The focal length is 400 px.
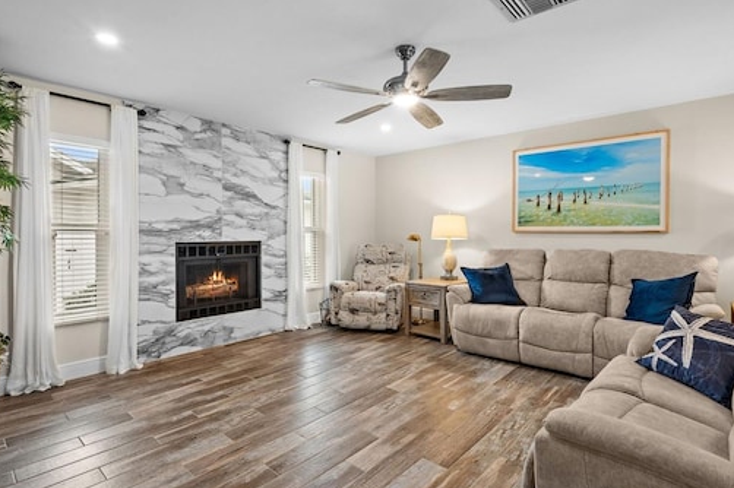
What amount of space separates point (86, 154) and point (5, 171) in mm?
979

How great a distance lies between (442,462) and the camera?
7.16 feet

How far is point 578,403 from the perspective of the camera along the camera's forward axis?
1.92 meters

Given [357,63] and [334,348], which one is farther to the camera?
[334,348]

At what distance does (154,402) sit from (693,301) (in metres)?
4.36

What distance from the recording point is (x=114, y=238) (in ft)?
12.0

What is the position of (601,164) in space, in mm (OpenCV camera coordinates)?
(2427, -828, 4152)

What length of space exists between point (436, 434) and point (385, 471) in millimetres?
497

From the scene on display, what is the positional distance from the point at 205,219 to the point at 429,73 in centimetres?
299

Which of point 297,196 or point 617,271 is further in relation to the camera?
point 297,196

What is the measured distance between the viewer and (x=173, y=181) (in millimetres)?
4087

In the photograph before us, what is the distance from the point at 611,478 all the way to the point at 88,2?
3.12 metres

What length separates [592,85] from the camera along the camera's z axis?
3314 mm

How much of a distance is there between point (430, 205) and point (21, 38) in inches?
175

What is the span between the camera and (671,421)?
165 centimetres

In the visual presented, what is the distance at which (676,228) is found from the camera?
150 inches

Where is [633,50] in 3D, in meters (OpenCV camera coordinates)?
(1.81, -1.31, 2.70)

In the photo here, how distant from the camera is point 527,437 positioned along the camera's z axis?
2.44 meters

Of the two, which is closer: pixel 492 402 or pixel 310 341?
pixel 492 402

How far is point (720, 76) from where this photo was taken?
10.3 ft

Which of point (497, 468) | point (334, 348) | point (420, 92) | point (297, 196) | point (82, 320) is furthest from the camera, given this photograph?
point (297, 196)

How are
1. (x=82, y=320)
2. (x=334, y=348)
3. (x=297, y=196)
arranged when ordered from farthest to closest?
(x=297, y=196) > (x=334, y=348) > (x=82, y=320)

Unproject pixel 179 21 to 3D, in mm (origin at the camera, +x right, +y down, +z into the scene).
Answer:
(-1103, -1308, 2330)
